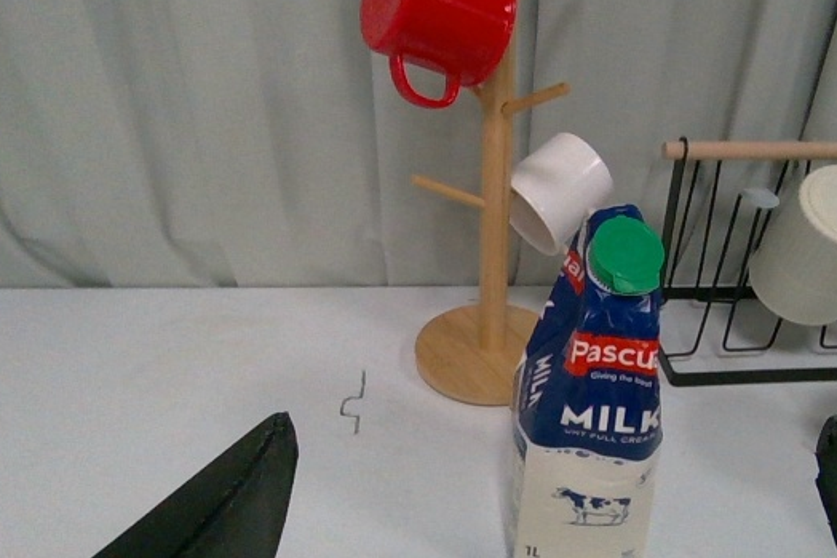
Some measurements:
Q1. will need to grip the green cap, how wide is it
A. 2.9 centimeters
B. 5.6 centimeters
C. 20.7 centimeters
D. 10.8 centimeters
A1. A

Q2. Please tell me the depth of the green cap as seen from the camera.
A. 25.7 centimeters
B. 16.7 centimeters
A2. A

